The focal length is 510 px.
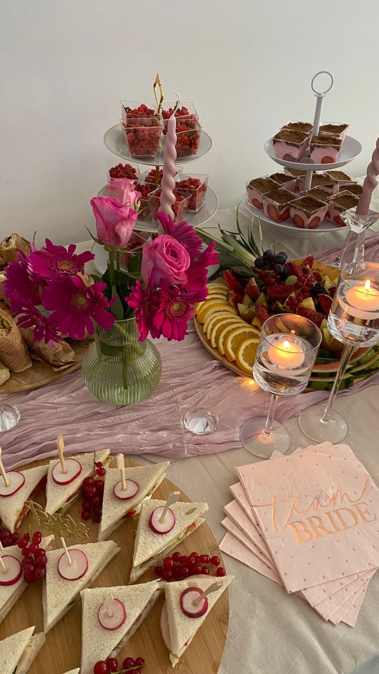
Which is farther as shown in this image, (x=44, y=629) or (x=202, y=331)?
(x=202, y=331)

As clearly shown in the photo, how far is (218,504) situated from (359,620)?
0.30 metres

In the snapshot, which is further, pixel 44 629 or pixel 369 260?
pixel 369 260

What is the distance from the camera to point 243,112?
7.46 ft

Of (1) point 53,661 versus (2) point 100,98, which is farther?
(2) point 100,98

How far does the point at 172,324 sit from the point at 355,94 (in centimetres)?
230

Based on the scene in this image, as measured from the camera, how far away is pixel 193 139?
1.36 metres

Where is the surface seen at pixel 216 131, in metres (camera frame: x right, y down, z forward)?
(0.12, -0.91, 2.26)

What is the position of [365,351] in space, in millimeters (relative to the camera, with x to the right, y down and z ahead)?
(424, 36, 1229)

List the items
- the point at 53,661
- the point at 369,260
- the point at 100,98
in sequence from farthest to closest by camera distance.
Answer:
1. the point at 100,98
2. the point at 369,260
3. the point at 53,661

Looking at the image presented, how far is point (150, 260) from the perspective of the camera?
79cm

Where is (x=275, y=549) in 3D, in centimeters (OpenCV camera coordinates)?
(15, 36, 88)

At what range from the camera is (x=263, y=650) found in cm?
78

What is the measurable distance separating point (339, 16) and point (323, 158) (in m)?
1.14

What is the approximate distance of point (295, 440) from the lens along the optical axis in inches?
43.3

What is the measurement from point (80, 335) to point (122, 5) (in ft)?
4.81

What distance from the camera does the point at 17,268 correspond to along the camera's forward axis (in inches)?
31.4

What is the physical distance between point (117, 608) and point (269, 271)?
90 centimetres

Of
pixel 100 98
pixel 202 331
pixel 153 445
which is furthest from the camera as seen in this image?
pixel 100 98

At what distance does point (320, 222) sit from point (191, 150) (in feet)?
1.71

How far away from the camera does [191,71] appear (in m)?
2.01

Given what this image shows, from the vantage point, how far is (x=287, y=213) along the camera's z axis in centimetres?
164

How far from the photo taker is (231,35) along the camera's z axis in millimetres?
2031
